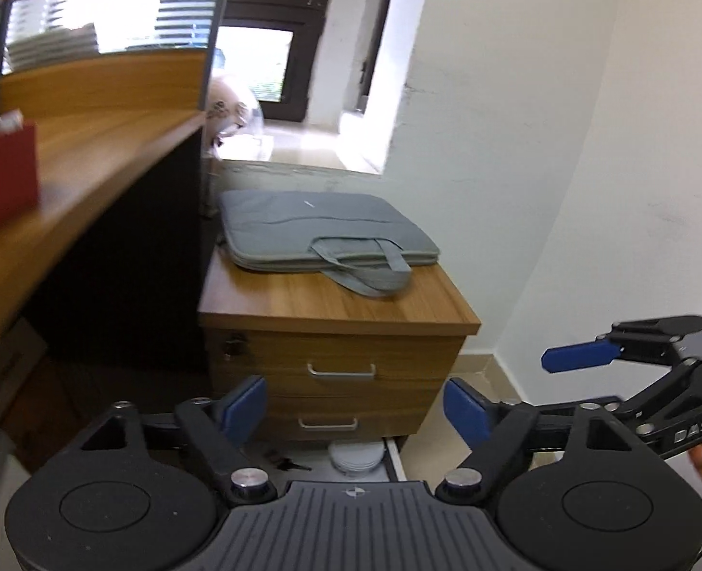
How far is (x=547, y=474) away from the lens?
0.196ft

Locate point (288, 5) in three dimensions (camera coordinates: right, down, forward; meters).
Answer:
(-0.263, -1.196, 1.185)

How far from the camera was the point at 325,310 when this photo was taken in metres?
0.475

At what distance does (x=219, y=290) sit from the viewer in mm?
463

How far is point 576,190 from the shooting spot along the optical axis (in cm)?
88.5

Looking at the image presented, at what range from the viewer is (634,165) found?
0.675 m

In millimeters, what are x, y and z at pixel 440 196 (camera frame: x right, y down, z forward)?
(224, -226, 874)

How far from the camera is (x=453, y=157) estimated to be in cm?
82.2

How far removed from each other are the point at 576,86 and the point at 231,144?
3.016 feet

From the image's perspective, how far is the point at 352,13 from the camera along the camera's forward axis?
1.188 m

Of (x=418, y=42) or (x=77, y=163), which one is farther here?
(x=418, y=42)

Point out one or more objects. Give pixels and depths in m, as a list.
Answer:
- grey laptop bag [328, 232]: 0.588 m
- low wooden drawer cabinet [338, 360]: 0.502 m
- wooden desk [58, 181]: 0.215 m

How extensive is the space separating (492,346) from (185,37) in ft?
4.241

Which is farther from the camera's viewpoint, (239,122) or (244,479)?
(239,122)

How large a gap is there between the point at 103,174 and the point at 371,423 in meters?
0.547

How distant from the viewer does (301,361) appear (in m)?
0.490

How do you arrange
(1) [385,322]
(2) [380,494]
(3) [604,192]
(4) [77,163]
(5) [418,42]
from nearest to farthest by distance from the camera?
(2) [380,494] < (4) [77,163] < (1) [385,322] < (5) [418,42] < (3) [604,192]

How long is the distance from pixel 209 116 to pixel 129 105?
7.38 inches
